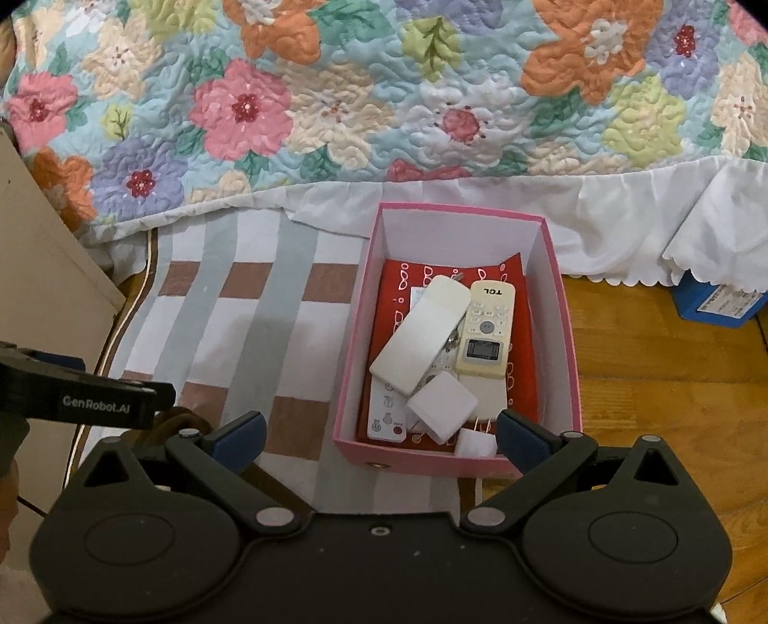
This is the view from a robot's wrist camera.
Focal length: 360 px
width (the cream remote at <484, 349>): 56 millimetres
the floral quilt at <139, 109> observed depth: 351 millimetres
far object the cream remote at <484, 349> vs the pink box at <409, 233>: The pink box
